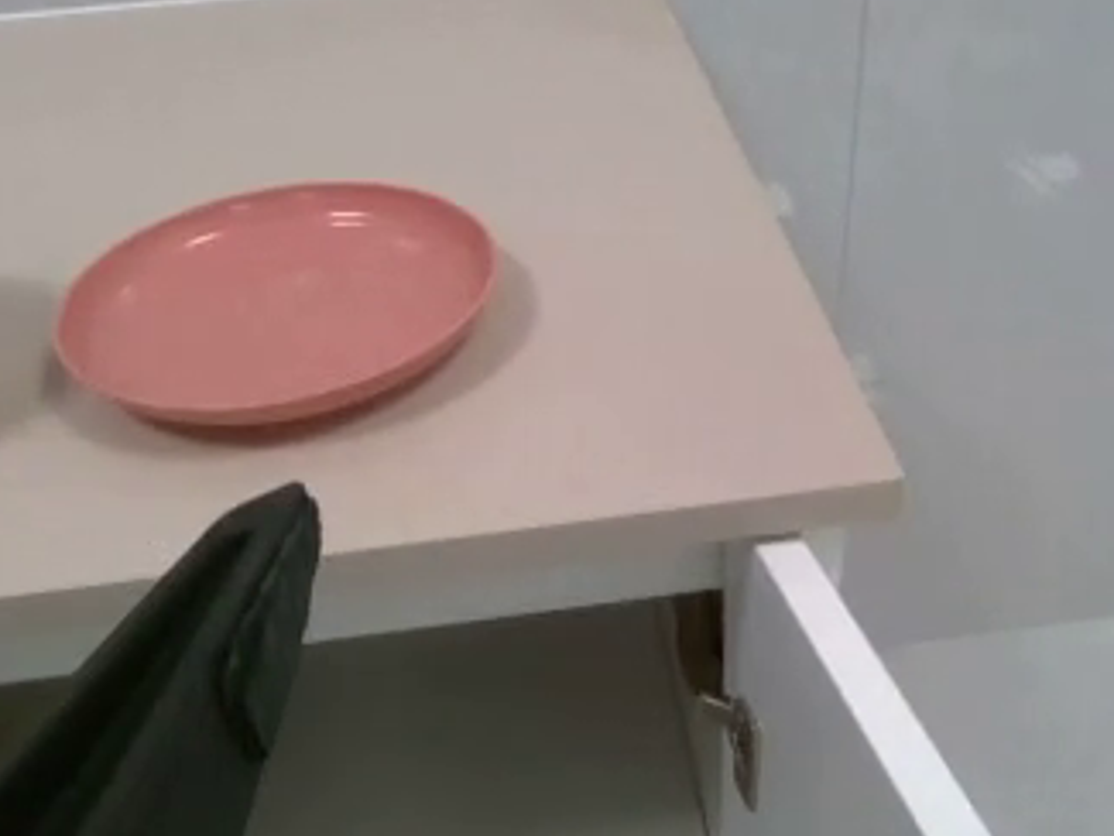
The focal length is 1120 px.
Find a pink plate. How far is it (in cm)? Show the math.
Location: (275, 306)
Edges: (61, 354), (496, 257)
Size in the image = sqrt((496 - 61)^2 + (354 - 257)^2) = 446 px
Physical size ≈ 16.4 cm
Distance from the camera = focal length * physical size / size in the image = 1120 * 16.4 / 446 = 41.2 cm
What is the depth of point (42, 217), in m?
0.52
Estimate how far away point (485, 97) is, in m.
0.59
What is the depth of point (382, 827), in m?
0.68
